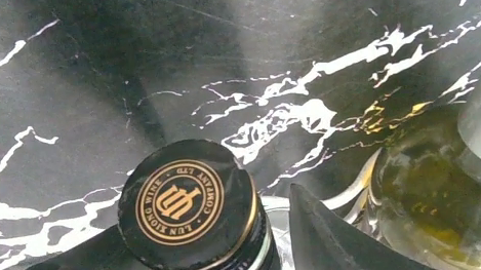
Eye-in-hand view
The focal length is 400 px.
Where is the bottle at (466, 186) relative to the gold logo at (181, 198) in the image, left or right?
right

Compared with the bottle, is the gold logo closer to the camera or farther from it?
closer

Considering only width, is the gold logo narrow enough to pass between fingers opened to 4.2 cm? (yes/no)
yes

